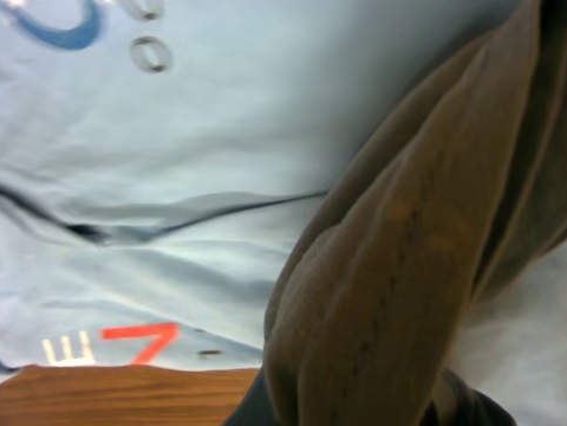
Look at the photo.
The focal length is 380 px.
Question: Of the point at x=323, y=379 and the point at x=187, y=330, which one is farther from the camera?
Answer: The point at x=187, y=330

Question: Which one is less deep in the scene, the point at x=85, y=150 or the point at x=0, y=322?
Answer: The point at x=85, y=150

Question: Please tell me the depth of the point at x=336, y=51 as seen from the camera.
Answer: About 14.6 centimetres

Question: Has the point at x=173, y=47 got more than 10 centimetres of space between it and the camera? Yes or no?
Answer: Yes

